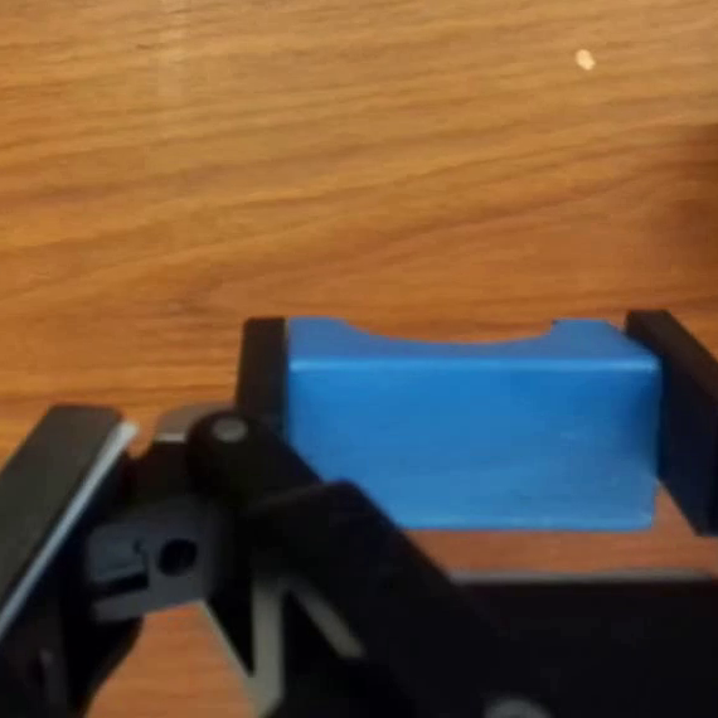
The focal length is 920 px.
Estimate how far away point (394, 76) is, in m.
0.246
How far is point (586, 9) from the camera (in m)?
0.242
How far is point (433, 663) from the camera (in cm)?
7.3
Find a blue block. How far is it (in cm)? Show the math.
Position in the image: (490, 436)
Edges: (471, 528), (473, 344)
Size in the image = sqrt((473 - 471)^2 + (528 - 344)^2) = 184 px
Actual size ≈ 2.9 cm
Depth = focal length * actual size / size in the image = 920 * 2.9 / 184 = 14.5 cm
